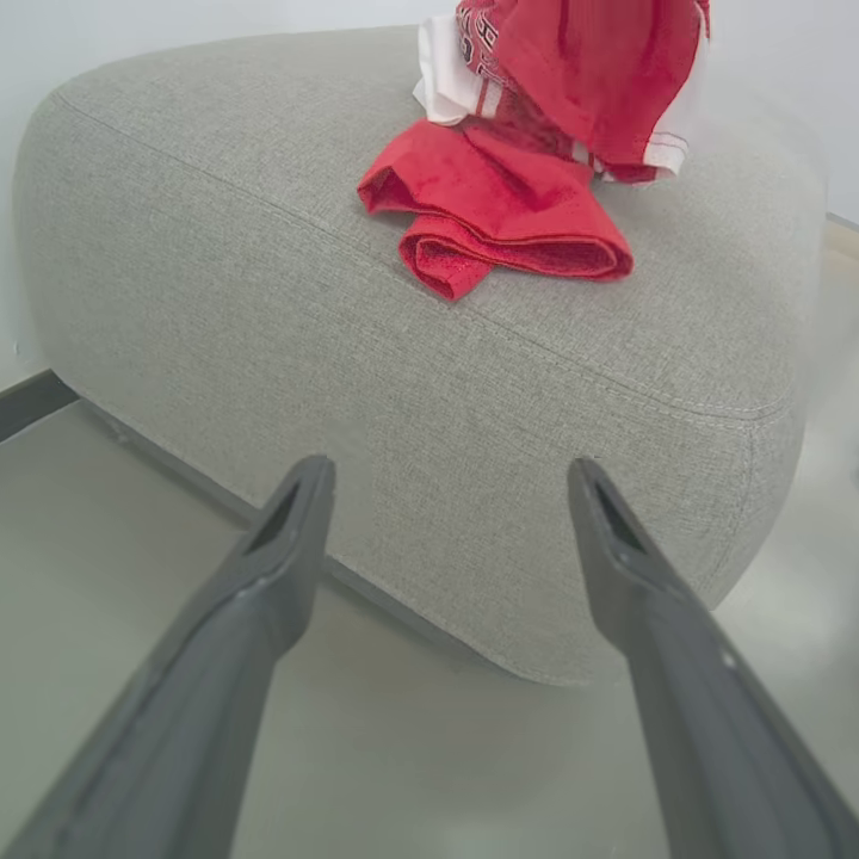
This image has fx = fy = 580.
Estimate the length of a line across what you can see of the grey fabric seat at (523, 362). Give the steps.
Actual span ~ 51.9 cm
Endpoints: (28, 284), (801, 406)
Span in the image = sqrt((801 - 28)**2 + (406 - 284)**2) = 783 px
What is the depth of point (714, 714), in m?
0.076
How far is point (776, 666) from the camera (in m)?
0.583
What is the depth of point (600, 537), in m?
0.109
